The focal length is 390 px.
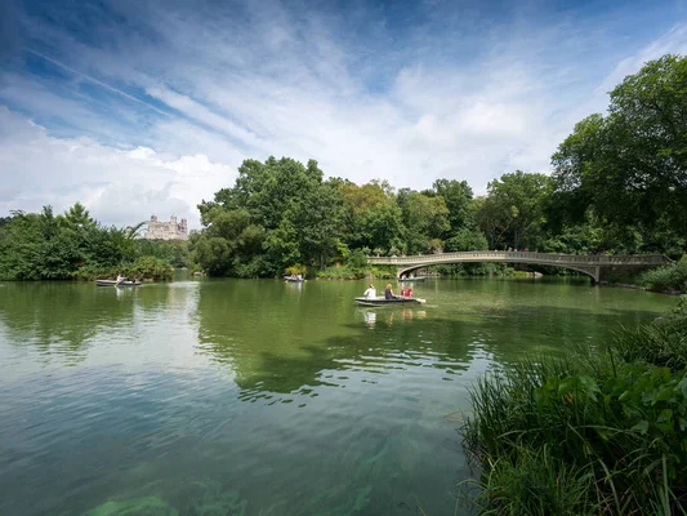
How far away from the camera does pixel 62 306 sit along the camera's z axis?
19.3m

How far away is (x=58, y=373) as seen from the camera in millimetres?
8564

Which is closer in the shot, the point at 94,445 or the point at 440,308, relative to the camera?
the point at 94,445

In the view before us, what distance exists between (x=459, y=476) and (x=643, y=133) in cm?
3064

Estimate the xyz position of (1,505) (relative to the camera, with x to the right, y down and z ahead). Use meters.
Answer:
(-3.54, 2.56, 4.08)

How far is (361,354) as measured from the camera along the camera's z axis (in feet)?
33.7

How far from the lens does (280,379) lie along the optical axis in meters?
8.05

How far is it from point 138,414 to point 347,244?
4579 cm

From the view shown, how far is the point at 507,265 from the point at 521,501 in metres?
59.8

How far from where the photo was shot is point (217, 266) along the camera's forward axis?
48.9m

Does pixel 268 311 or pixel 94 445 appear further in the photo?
pixel 268 311

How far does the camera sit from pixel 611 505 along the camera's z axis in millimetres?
3223

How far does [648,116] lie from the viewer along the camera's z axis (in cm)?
2555

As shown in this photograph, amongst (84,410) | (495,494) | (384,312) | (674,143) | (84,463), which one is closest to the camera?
(495,494)

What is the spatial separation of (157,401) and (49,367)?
13.2ft

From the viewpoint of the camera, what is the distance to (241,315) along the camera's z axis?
16.9m

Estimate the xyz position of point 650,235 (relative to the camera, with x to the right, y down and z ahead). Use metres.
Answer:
(31.33, -2.30, 38.82)

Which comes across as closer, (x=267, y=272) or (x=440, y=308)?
(x=440, y=308)

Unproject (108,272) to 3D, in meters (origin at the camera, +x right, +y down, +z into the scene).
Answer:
(-23.26, 1.47, 38.76)

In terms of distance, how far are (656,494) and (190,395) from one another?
22.5 feet

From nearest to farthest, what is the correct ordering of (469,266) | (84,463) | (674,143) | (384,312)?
(84,463) → (384,312) → (674,143) → (469,266)

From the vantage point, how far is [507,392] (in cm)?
527

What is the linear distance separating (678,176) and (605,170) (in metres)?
4.43
